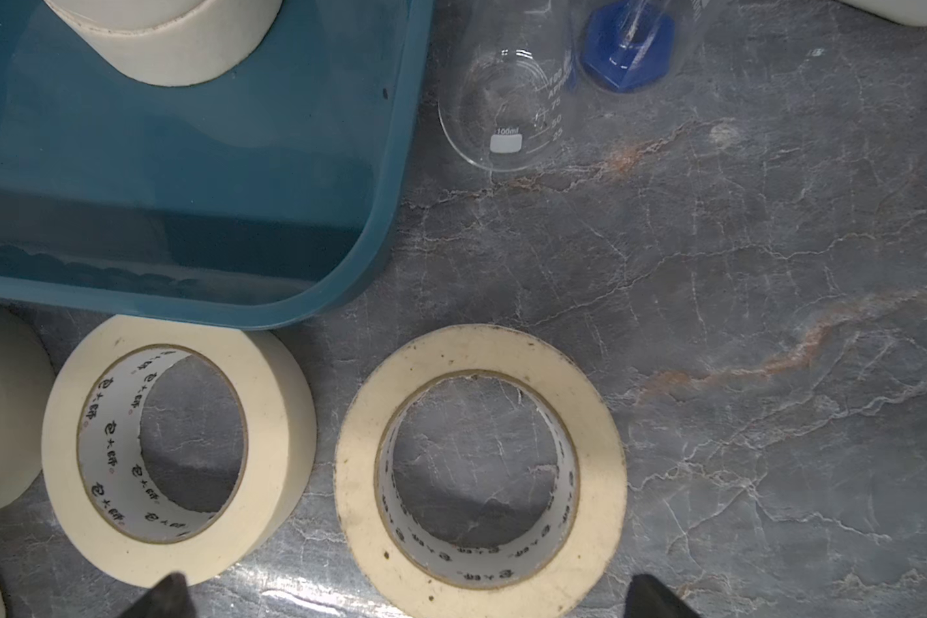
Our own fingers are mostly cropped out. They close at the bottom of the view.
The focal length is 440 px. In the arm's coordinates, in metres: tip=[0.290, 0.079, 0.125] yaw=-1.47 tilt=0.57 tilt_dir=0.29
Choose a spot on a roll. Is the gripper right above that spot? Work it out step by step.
Roll: pixel (488, 593)
Where the gripper would land: (435, 489)
Error right in the image ≈ 0.022 m
Error up in the image ≈ -0.030 m
Image right, in the arm's axes = (cos(yaw), sin(yaw)) = (cos(-1.47), sin(-1.47)) = (0.101, -0.995)
Image up, in the arm's axes = (-sin(yaw), cos(yaw)) = (0.995, 0.101)
Move = error right × image right + error up × image up = 0.022 × (0.101, -0.995) + (-0.030) × (0.995, 0.101) = (-0.028, -0.025) m
Target = tip + move = (0.290, 0.079) + (-0.028, -0.025) = (0.262, 0.054) m
Length of the move = √((-0.028)² + (-0.025)²) = 0.038 m
Lined up (within 0.02 m)? 0.038 ≥ 0.02, so no
